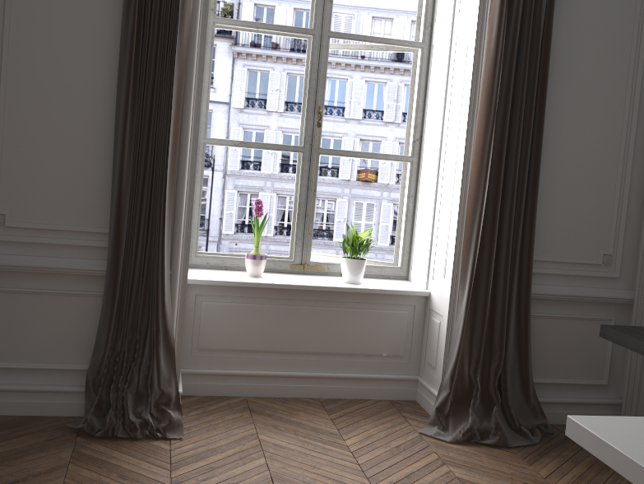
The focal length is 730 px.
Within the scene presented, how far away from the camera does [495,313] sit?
13.5 feet

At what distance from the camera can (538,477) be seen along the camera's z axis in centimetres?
359

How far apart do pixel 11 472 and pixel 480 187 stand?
2.68 meters

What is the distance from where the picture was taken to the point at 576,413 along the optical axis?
4.40m

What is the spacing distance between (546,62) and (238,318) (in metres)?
2.26

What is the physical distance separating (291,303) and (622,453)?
2619 mm

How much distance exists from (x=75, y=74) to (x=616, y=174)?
3089 mm

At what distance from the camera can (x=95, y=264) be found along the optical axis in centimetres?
371

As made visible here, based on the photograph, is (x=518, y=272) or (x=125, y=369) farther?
(x=518, y=272)

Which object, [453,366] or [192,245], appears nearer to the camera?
[453,366]

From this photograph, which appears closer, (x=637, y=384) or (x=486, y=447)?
(x=486, y=447)

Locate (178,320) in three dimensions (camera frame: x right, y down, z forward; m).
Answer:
(-0.76, 0.41, 3.85)

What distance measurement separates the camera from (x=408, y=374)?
15.0 ft

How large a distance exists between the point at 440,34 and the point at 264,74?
3121mm

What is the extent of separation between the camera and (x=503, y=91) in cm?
395

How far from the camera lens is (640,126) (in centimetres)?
430

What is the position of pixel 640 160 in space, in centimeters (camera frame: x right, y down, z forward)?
(188, -49, 432)

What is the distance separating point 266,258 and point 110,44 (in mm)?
1650

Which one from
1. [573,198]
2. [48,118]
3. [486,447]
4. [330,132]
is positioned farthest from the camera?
[330,132]

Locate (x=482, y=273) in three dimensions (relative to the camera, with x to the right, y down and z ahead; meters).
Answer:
(0.88, 0.17, 4.05)

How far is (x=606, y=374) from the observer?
4.44 m

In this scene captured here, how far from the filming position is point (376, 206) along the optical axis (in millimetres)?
7603

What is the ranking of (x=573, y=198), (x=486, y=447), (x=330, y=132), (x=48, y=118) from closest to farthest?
1. (x=48, y=118)
2. (x=486, y=447)
3. (x=573, y=198)
4. (x=330, y=132)
